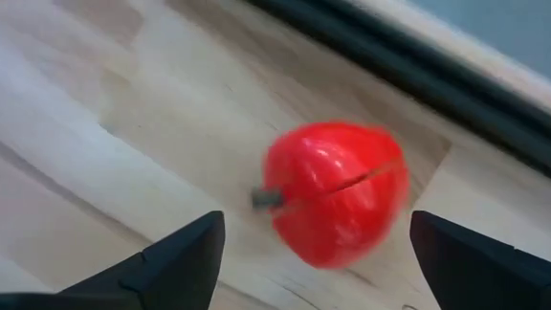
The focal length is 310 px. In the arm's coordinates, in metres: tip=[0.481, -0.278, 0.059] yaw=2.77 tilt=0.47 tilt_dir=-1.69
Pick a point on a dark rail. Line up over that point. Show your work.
Dark rail: at (442, 91)
Where the gripper would land: (327, 221)
Offset right in the picture ~ 0.055 m
Offset up in the picture ~ 0.060 m
Picture right, in the arm's axes = (cos(yaw), sin(yaw)) = (cos(2.77), sin(2.77)) = (-0.932, 0.363)
Picture up, in the arm's axes = (-sin(yaw), cos(yaw)) = (-0.363, -0.932)
Move = offset right * picture right + offset up * picture up = 0.055 * (-0.932, 0.363) + 0.060 * (-0.363, -0.932) = (-0.073, -0.036) m
New position = tip + move = (0.481, -0.278) + (-0.073, -0.036) = (0.408, -0.314) m
Length of the move = sqrt((-0.073)**2 + (-0.036)**2) = 0.081 m
Lined up already (within 0.02 m)? 0.081 >= 0.02, so no
